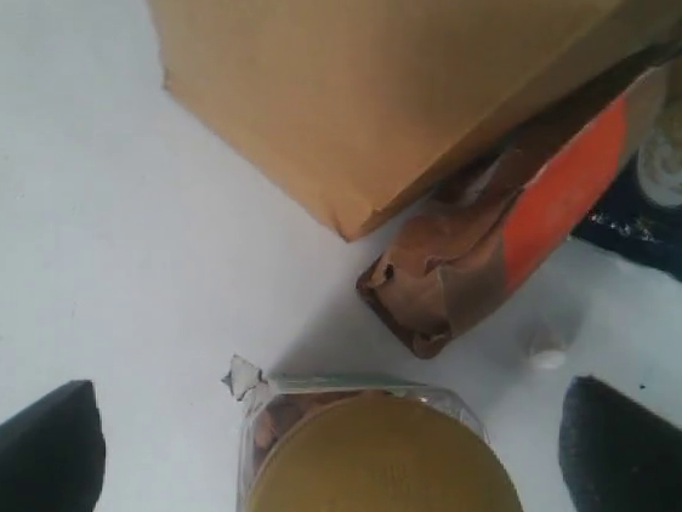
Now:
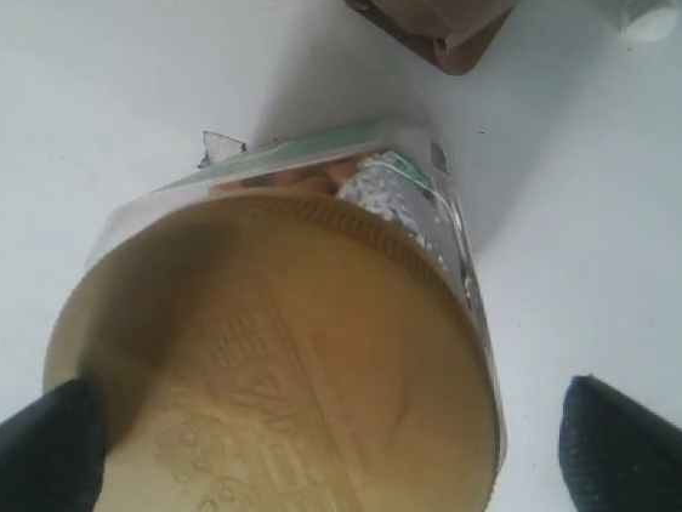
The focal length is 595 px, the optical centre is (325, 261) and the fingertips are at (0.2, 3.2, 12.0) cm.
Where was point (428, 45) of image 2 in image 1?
[410, 337]
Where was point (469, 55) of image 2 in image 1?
[435, 348]
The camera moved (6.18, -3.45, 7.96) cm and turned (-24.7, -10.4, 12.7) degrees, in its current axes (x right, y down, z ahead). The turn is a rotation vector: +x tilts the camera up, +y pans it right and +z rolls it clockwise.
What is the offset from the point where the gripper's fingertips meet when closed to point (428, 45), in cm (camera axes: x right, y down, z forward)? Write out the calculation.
Match in image 1: (410, 337)
Lens distortion: small
Corrected for the turn = (410, 337) rotated by (24.7, 10.4, -12.7) degrees = (518, 37)
Shift in x = 518 - 428 = 90 px
Pixels from centre = 518 - 325 = 193 px
Depth = (focal length · move right - pixels from centre · move ahead) / shift = (595 · 6.18 - 193 · 7.96) / 90 = (3677.1 - 1536.28) / 90 = 2140.82 / 90 = 23.8 cm
Right of the camera = (x - centre x) · depth / focal length = (428 - 325) · 23.8 / 595 = 4.1 cm
Down from the camera = (y - centre y) · depth / focal length = (45 - 261) · 23.8 / 595 = -8.6 cm
From the fingertips = (right, down, depth) - fingertips = (4.1, -8.6, 23.8) - (0.2, 3.2, 12.0) = (3.9, -11.8, 11.8) cm
Between the fingers? no
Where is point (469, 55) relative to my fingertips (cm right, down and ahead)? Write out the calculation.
Match in image 1: (435, 348)
Lens distortion: small
Corrected for the turn = (435, 348) rotated by (24.7, 10.4, -12.7) degrees = (548, 42)
Shift in x = 548 - 469 = 79 px
Pixels from centre = 548 - 325 = 223 px
Depth = (focal length · move right - pixels from centre · move ahead) / shift = (595 · 6.18 - 223 · 7.96) / 79 = (3677.1 - 1775.08) / 79 = 1902.02 / 79 = 24.1 cm
Right of the camera = (x - centre x) · depth / focal length = (469 - 325) · 24.1 / 595 = 5.8 cm
Down from the camera = (y - centre y) · depth / focal length = (55 - 261) · 24.1 / 595 = -8.3 cm
From the fingertips = (right, down, depth) - fingertips = (5.8, -8.3, 24.1) - (0.2, 3.2, 12.0) = (5.6, -11.5, 12.1) cm
Between the fingers? no
